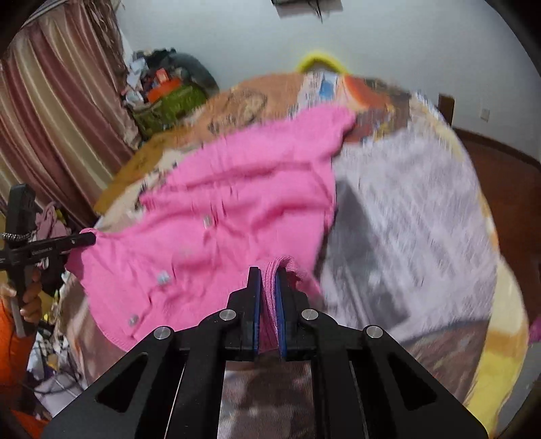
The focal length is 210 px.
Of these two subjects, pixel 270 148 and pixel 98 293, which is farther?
pixel 270 148

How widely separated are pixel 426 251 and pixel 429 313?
0.190ft

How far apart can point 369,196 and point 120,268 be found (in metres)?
0.312

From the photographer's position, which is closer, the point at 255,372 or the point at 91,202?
the point at 255,372

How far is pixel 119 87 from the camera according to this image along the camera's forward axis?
1.251m

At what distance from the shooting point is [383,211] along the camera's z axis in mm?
185

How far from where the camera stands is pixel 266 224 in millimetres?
224

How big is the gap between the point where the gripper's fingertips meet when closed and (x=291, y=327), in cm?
5.7

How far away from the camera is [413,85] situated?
84.3 centimetres

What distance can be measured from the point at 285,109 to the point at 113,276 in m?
0.522

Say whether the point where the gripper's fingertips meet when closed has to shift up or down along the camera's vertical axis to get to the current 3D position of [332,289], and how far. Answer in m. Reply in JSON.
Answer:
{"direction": "down", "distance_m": 0.022}

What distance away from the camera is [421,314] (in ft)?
0.423

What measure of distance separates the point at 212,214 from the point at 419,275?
241mm

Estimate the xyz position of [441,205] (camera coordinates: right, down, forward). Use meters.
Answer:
(0.184, -0.021, 0.157)

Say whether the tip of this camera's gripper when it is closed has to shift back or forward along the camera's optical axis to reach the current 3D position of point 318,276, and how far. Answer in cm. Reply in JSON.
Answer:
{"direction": "forward", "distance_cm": 6.0}

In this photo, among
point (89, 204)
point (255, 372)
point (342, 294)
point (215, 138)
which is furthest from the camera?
point (89, 204)

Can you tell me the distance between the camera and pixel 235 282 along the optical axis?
180mm

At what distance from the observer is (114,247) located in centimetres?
24.8

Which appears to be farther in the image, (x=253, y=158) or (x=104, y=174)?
(x=104, y=174)

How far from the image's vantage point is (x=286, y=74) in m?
0.641

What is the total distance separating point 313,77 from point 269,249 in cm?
65.7

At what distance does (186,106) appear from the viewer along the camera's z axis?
4.480ft

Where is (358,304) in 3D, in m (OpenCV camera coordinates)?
(0.083, 0.069, 0.159)

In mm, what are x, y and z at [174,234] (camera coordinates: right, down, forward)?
(-116, 13, 254)

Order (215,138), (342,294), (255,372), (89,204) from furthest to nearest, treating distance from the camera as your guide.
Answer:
(89,204) → (215,138) → (342,294) → (255,372)

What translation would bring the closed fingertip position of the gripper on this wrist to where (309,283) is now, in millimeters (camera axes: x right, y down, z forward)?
(35, 8, 25)

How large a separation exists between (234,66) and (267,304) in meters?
1.710
